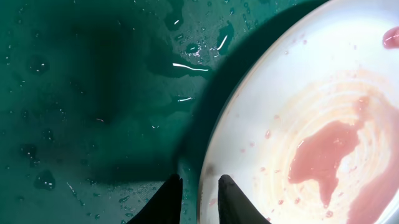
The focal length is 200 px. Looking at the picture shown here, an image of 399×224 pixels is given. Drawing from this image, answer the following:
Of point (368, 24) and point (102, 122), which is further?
point (368, 24)

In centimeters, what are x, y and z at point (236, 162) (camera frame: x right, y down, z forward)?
(2.0, 2.8, 11.1)

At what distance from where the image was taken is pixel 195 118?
0.316ft

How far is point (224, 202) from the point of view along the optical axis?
0.075 m

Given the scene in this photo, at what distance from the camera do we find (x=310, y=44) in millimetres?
103

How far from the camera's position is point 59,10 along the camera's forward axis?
0.072 meters

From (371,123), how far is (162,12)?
0.483ft

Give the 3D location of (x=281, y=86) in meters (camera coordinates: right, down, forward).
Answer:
(0.043, -0.013, 0.106)

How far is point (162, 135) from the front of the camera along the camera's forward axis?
9.4cm

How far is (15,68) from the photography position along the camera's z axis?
0.073m

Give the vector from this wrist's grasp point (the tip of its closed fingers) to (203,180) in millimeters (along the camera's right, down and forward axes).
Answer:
(3, 2, 11)

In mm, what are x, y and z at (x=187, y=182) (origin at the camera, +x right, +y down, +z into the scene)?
(-6, 36, 104)

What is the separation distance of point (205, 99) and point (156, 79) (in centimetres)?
2.4

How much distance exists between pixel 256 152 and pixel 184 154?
0.137ft

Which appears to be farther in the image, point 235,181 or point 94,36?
point 235,181

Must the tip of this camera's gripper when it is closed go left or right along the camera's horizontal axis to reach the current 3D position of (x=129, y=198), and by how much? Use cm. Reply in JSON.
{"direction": "left", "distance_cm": 3.3}

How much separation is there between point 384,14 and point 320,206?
4.94 inches

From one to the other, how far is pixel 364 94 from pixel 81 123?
157 mm

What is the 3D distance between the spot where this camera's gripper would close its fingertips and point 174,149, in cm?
2.0

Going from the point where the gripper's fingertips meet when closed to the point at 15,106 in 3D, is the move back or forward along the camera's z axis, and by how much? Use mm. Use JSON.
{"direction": "back", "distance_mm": 19}

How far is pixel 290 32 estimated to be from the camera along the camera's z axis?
9.8 centimetres

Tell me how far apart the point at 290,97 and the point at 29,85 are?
0.390ft

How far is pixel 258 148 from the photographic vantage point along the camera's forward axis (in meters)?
0.113

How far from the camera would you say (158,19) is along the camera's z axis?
8.1cm
